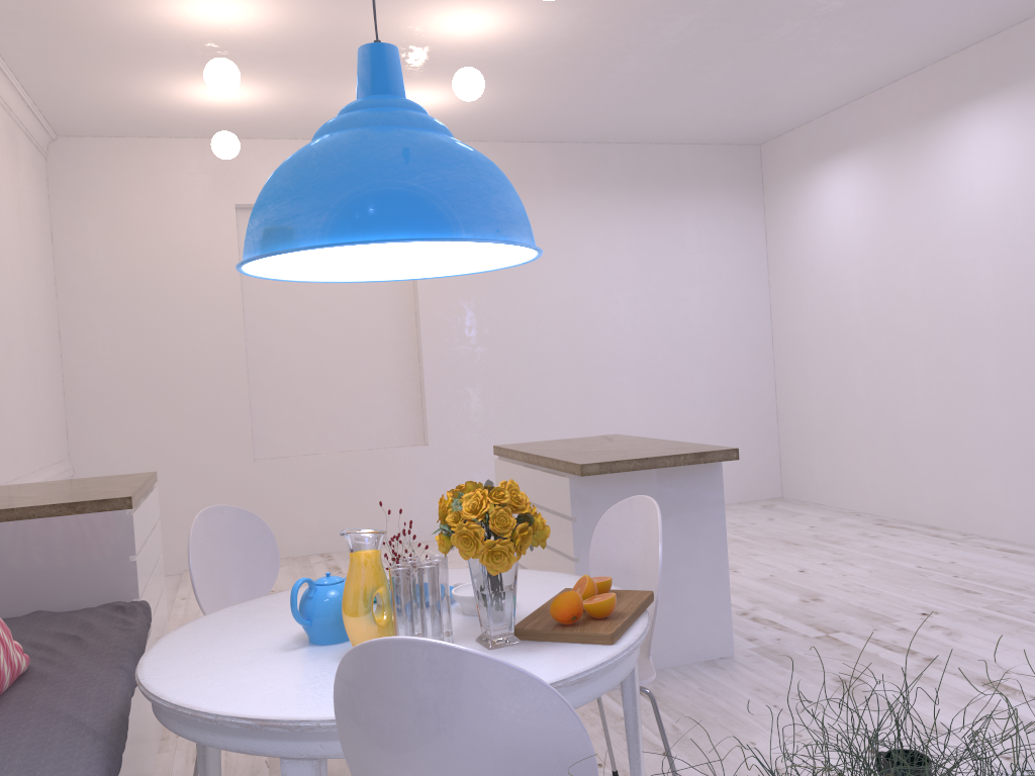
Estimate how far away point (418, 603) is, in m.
1.81
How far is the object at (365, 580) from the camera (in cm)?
185.0
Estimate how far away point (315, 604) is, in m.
1.91
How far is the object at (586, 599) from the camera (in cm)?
198.9
